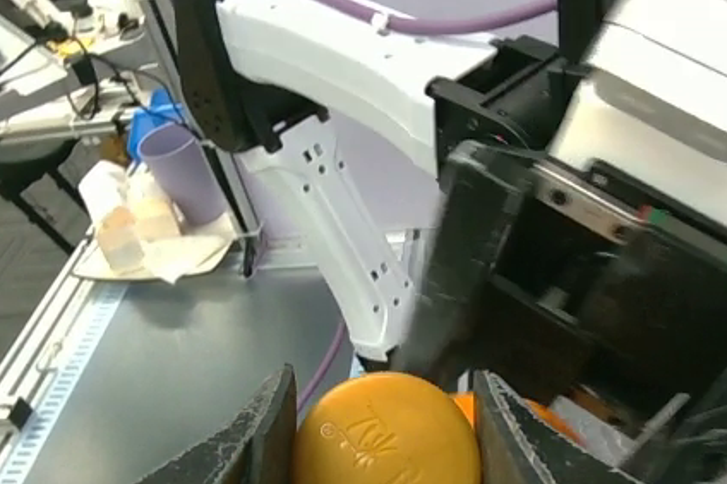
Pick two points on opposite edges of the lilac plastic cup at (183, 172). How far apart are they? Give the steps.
Physical span: about 14.7 cm
Edges: (155, 129), (214, 218)
Span in the image = sqrt((214 - 155)^2 + (218 - 129)^2) = 107 px
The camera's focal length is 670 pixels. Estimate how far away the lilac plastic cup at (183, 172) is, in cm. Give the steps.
Depth = focal length * physical span / span in the image = 670 * 14.7 / 107 = 92.0 cm
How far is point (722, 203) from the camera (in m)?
0.170
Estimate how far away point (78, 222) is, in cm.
207.5
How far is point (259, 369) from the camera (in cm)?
76.0
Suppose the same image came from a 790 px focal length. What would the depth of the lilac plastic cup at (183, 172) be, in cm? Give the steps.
Depth = focal length * physical span / span in the image = 790 * 14.7 / 107 = 108.5 cm
